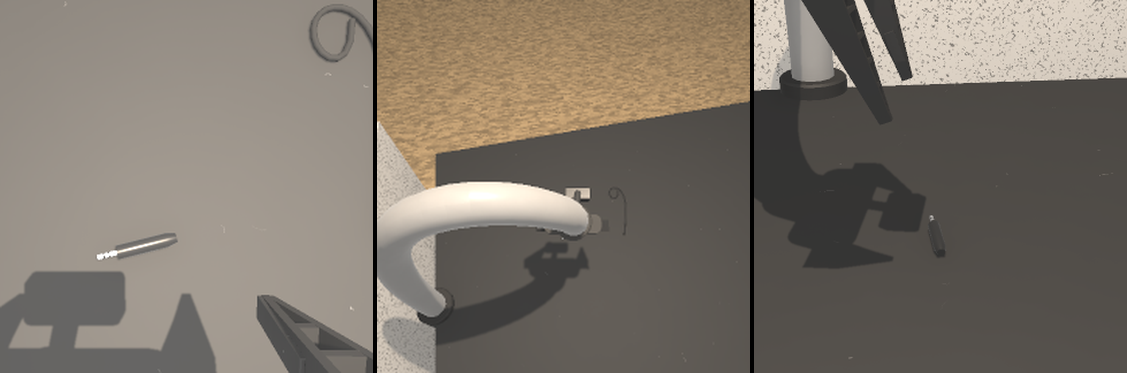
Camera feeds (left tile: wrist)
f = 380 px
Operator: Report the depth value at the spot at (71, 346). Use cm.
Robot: 24.0 cm from the camera.
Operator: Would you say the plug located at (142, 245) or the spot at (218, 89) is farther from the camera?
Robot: I'd go with the spot at (218, 89).
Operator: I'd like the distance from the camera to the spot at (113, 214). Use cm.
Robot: It's 26.4 cm away.
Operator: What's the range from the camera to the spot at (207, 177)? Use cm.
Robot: Somewhere near 27.9 cm.
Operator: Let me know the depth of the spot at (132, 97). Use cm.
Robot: It's about 28.7 cm away.
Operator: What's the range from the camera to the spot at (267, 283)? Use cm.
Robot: Depth: 26.6 cm.
